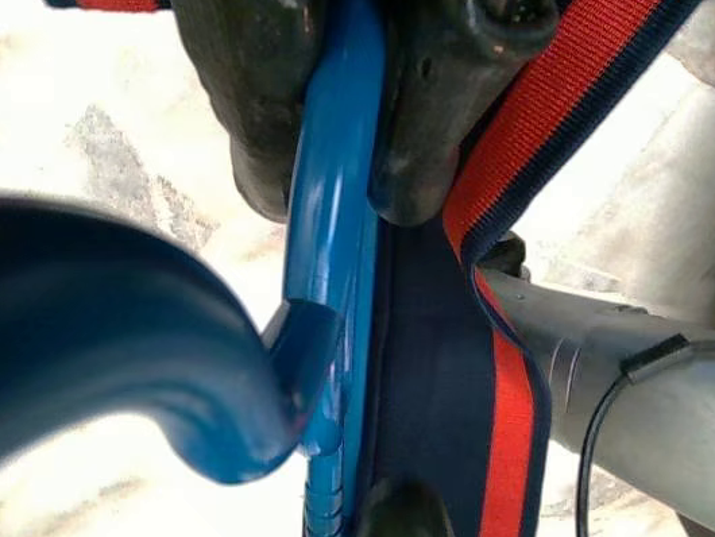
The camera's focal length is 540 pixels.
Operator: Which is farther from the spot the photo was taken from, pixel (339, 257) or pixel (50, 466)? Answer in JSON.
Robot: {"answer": "pixel (50, 466)"}
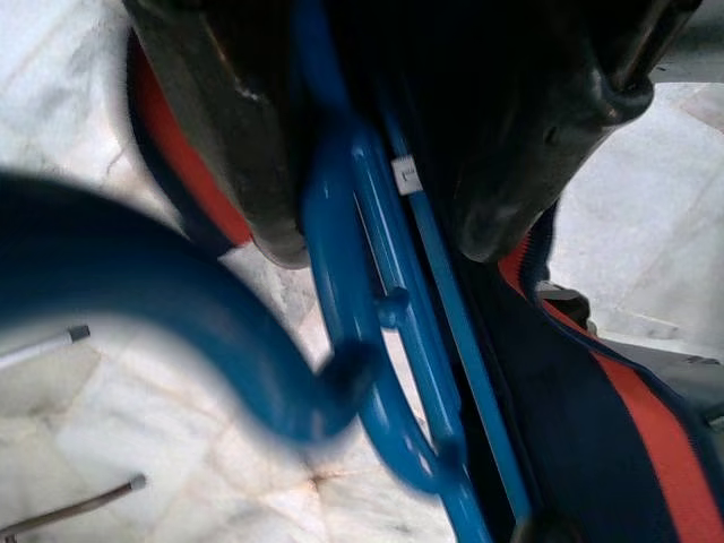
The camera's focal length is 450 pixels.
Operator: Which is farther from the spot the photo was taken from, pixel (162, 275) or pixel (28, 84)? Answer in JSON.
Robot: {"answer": "pixel (28, 84)"}
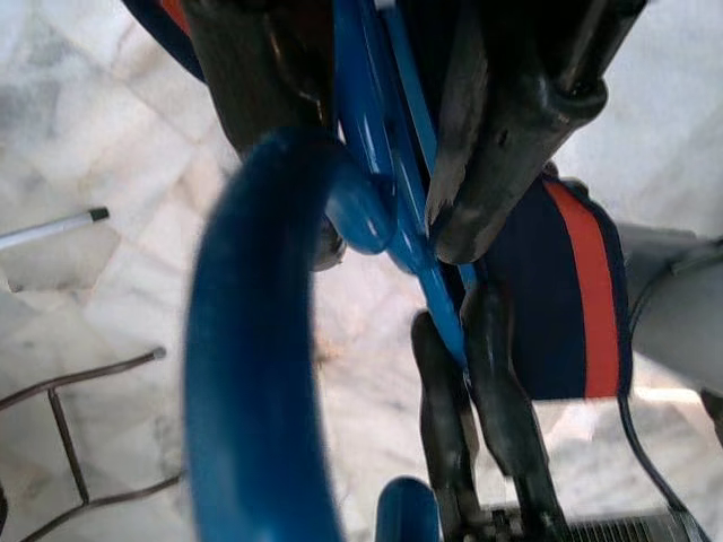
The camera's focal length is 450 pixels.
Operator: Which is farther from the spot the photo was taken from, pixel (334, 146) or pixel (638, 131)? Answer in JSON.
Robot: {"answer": "pixel (638, 131)"}
